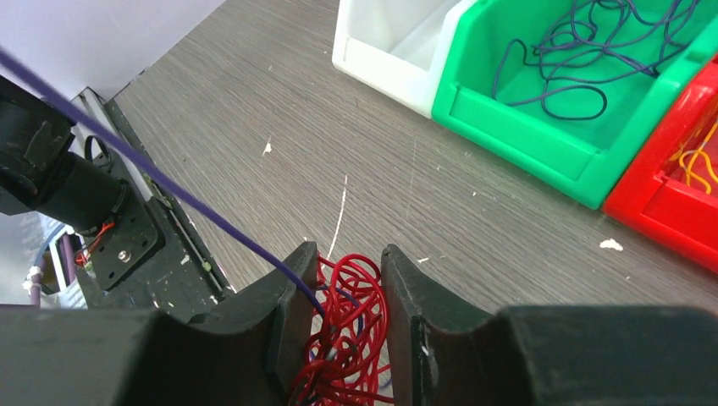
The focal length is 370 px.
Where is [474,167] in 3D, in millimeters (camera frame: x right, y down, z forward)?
(85, -29, 260)

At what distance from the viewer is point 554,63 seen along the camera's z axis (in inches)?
10.64

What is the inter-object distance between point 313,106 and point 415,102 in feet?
0.413

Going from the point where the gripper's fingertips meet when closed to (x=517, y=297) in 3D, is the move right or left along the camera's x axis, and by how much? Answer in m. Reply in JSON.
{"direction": "right", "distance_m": 0.097}

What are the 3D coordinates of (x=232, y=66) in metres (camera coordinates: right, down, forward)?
(-0.151, -0.174, 0.450)

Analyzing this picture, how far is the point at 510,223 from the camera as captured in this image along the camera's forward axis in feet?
0.758

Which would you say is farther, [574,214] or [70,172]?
[70,172]

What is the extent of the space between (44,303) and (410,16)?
452 millimetres

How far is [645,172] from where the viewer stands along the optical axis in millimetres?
168

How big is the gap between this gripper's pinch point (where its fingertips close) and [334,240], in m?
0.124

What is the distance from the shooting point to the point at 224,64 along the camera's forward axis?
0.458 m

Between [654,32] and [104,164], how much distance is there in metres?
0.534

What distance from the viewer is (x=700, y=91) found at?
14.9cm

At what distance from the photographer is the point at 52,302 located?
35.6cm

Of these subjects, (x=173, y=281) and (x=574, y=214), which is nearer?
(x=574, y=214)

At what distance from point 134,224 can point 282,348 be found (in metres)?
0.343

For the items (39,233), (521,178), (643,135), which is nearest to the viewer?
(643,135)

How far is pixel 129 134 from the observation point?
0.467m

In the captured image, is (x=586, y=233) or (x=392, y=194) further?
(x=392, y=194)

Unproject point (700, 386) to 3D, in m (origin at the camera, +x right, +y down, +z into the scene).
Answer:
(0.028, 0.015, 0.030)

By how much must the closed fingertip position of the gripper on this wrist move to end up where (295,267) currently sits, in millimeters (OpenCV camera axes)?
(-15, 1, -36)

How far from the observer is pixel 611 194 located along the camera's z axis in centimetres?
18.2

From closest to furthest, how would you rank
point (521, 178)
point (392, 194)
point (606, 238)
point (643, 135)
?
1. point (643, 135)
2. point (606, 238)
3. point (521, 178)
4. point (392, 194)

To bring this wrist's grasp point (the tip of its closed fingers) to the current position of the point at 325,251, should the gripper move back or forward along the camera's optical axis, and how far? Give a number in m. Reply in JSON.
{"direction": "forward", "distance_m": 0.123}

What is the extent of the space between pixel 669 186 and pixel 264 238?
0.844 feet

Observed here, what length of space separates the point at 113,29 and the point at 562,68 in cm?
62.4

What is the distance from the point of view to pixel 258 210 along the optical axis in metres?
0.317
